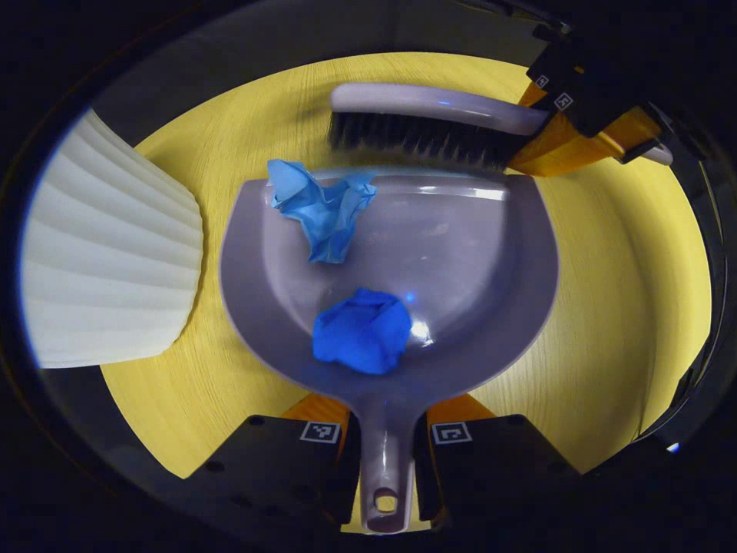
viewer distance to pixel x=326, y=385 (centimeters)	10.9
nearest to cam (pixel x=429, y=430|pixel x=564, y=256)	pixel x=429, y=430
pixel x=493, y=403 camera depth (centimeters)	13.9
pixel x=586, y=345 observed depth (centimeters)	13.6
